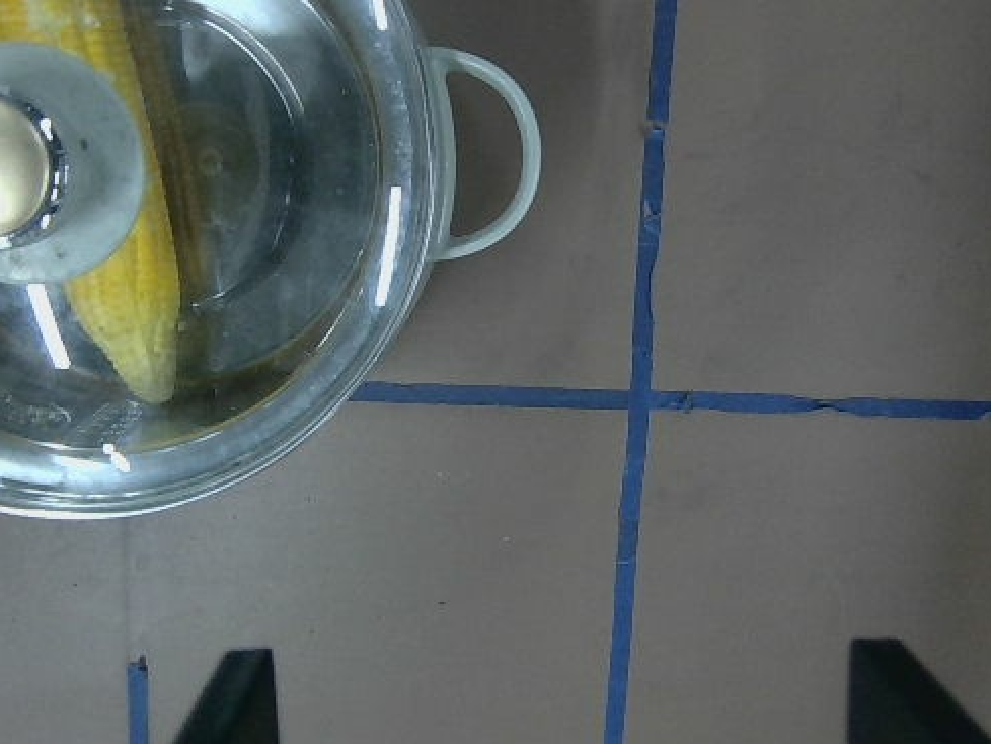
| the pot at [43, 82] forward separation from the fingertips along the gripper's pointing direction | 0.110 m |
| L/R of the pot w.r.t. gripper | left |
| TCP vertical move in camera frame for the pot | up |
